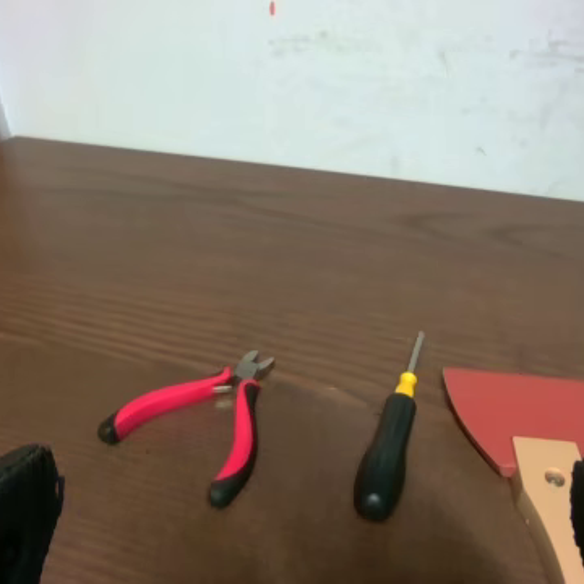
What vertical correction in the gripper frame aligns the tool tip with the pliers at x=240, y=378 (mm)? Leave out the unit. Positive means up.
-117

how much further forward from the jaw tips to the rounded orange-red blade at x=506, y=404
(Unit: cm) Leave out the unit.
17.6

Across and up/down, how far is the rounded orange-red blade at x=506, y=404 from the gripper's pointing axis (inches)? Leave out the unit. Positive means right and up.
4.3, -4.7

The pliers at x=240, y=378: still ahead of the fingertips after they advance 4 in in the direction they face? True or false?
True

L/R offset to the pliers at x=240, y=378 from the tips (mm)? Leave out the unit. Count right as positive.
-48

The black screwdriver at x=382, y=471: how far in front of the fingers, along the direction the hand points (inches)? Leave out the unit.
5.0

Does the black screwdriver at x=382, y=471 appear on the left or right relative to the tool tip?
right

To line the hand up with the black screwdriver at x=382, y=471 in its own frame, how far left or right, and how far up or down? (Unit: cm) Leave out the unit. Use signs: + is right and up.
3.2, -12.3

